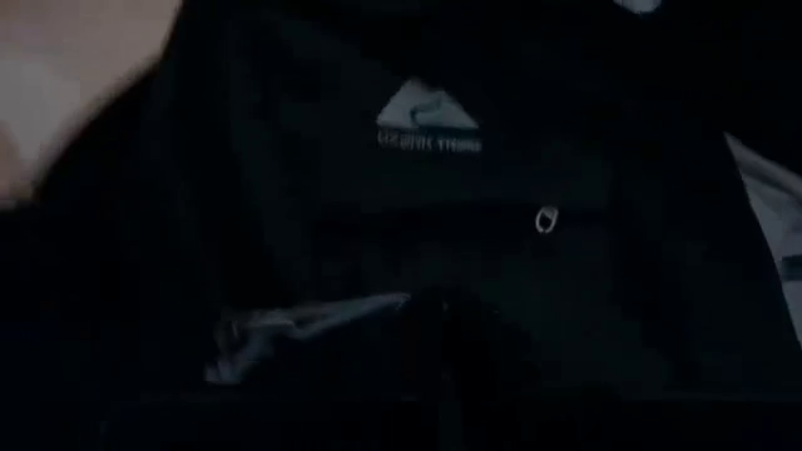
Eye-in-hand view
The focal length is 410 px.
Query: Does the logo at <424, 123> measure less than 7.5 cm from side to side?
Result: Yes.
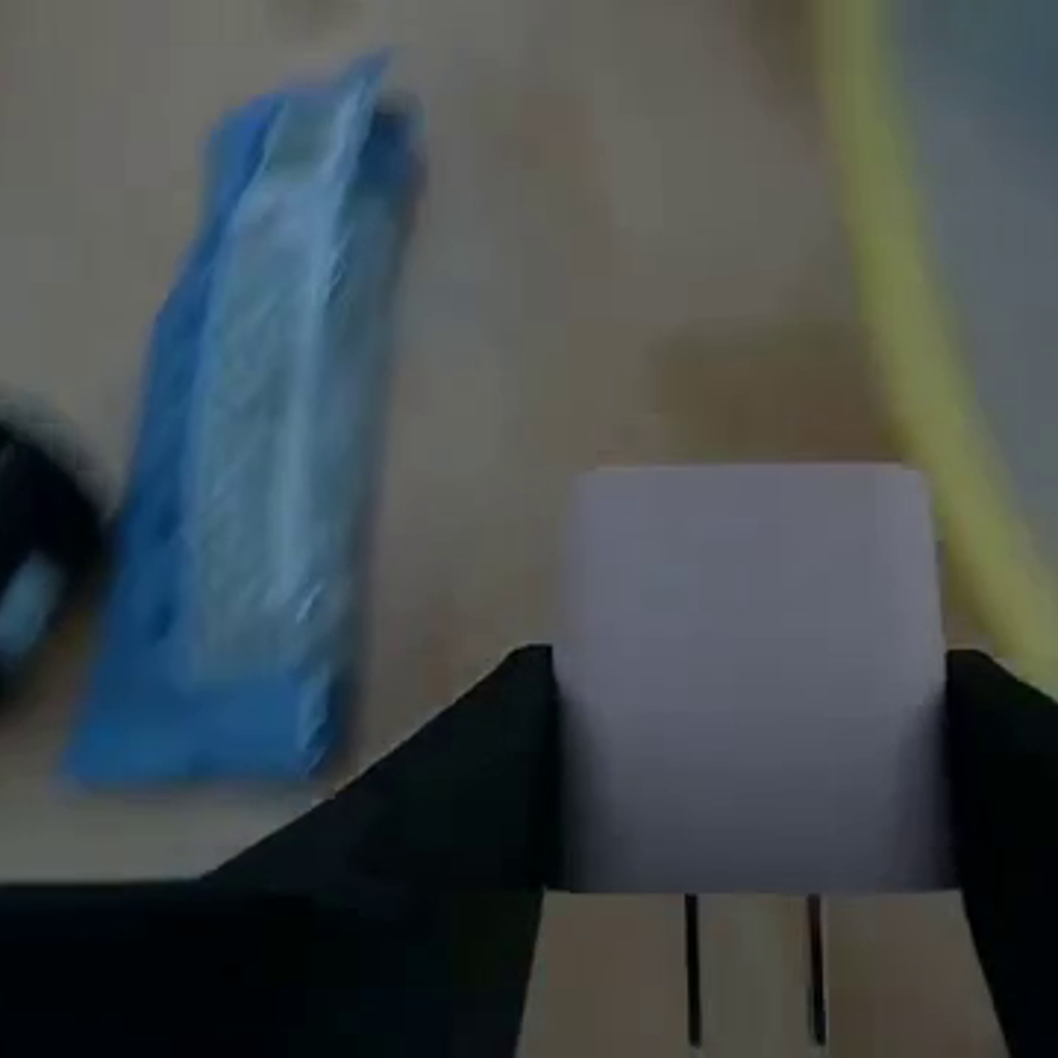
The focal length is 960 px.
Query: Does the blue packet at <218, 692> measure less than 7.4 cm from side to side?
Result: Yes.
